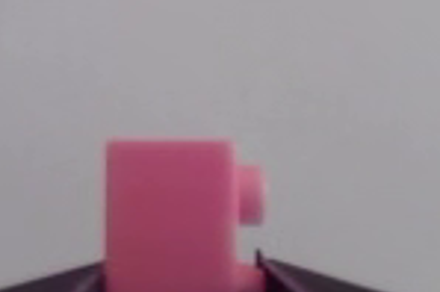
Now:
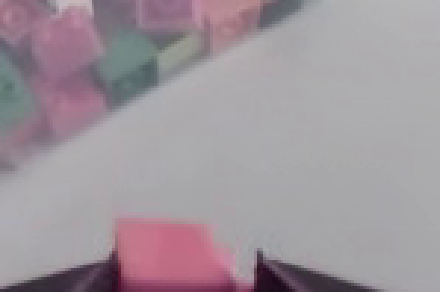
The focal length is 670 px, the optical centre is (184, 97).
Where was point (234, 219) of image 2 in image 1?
[51, 50]
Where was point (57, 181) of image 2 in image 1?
out of view
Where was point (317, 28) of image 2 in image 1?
out of view
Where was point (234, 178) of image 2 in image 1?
out of view
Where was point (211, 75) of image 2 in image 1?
out of view
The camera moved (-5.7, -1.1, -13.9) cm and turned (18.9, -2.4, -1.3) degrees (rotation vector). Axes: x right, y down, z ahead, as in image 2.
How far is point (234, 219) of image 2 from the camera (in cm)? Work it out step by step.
Same point in image 1: (51, 50)
Lens distortion: small
Corrected for the turn = (51, 50) rotated by (-18.9, 2.4, 1.3) degrees = (75, 272)
Disparity in x = 75 - 234 = -159 px
Pixels from centre = 75 - 184 = -109 px
Depth = (focal length × move right - pixels from centre × move ahead) / disparity = (670 × (-5.7) - (-109) × (-13.9)) / (-159) = (-3819 - 1515.1) / (-159) = -5334.1 / (-159) = 33.5 cm
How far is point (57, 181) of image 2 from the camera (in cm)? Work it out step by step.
Same point in image 1: out of view, so can't triangulate
Depth ≈ 34.7 cm
